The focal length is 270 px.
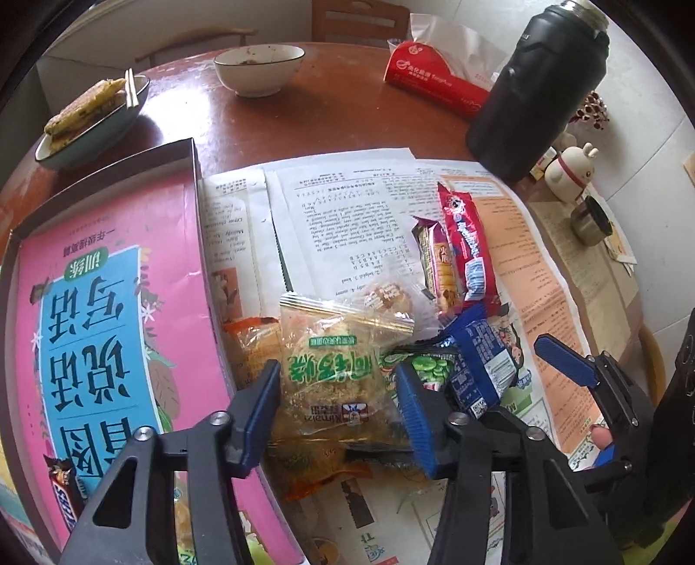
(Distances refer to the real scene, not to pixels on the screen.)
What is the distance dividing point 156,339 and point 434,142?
335 mm

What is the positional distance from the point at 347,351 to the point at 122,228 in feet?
0.616

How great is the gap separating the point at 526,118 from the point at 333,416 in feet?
1.097

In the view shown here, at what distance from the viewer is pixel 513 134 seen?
0.219 metres

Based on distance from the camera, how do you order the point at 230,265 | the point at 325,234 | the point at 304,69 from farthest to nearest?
the point at 304,69
the point at 325,234
the point at 230,265

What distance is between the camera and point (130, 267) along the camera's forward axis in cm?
13.9

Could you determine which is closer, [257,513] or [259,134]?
[257,513]

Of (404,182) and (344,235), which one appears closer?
(344,235)

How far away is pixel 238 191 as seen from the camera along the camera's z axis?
0.621 ft

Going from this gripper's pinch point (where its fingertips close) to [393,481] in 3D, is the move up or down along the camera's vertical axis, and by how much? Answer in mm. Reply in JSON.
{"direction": "down", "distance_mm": 77}

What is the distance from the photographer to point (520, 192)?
275 millimetres

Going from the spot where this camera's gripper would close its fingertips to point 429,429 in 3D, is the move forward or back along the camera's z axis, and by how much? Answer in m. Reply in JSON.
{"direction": "back", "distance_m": 0.058}

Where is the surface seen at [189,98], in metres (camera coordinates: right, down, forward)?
(-0.208, -0.270, 0.243)

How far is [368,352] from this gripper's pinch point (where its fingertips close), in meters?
0.028

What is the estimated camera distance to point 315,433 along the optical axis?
10.1cm

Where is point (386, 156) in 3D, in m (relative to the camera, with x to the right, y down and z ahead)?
(0.044, -0.140, 0.238)

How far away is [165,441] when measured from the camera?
64 millimetres

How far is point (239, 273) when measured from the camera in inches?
6.50

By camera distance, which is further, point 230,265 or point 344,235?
point 344,235

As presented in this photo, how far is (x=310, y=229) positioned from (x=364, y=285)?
0.057 metres

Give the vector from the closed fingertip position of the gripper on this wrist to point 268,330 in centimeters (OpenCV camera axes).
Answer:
(-3.8, -1.8, 0.3)

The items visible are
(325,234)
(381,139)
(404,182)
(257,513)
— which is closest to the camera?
(257,513)

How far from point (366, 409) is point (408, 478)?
8.1 cm

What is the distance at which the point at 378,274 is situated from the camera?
0.183m

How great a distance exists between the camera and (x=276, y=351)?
0.129m

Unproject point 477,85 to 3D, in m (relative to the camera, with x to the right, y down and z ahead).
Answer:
(0.206, -0.322, 0.272)

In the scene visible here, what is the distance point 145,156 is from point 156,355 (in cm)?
15.4
